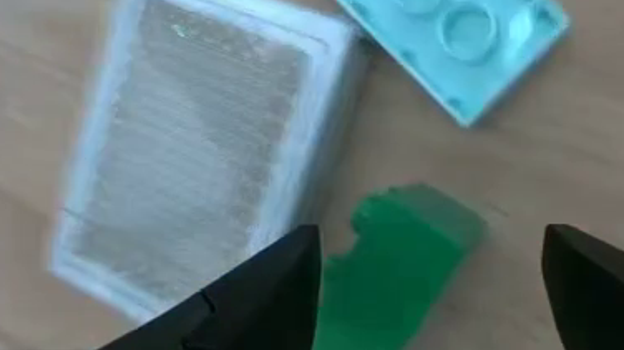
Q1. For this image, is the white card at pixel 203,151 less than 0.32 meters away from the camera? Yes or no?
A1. yes

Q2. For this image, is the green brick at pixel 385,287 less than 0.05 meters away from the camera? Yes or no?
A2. no

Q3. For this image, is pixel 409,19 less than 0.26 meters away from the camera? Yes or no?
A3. yes

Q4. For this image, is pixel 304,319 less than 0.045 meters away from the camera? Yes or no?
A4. no

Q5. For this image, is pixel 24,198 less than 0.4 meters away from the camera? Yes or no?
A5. yes

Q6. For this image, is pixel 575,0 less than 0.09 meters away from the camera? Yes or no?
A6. no

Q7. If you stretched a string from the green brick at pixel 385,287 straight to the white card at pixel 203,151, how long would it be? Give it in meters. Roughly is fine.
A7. ~0.06 meters

